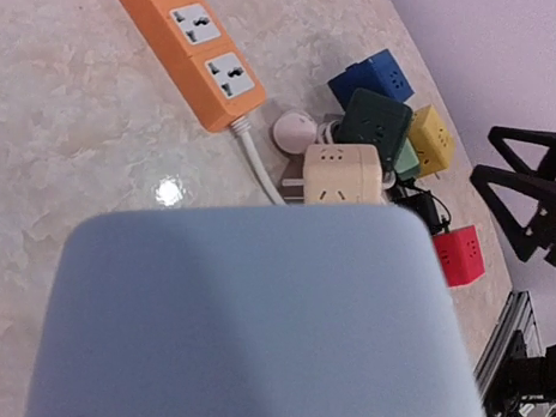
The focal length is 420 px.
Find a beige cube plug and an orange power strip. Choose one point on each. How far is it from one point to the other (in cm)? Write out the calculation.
Beige cube plug: at (343, 173), depth ~ 29.4 cm
Orange power strip: at (186, 35), depth ~ 28.2 cm
Difference in the image plane ~ 15.2 cm
Depth difference = 29.4 - 28.2 = 1.2 cm
Distance = sqrt(difference in the image plane**2 + depth difference**2) = sqrt(15.2**2 + 1.2**2) = 15.2 cm
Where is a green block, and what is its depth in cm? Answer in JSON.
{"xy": [378, 120], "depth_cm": 34.7}
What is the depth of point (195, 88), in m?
0.295
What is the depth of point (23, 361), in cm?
20.7
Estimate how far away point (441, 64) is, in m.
0.651
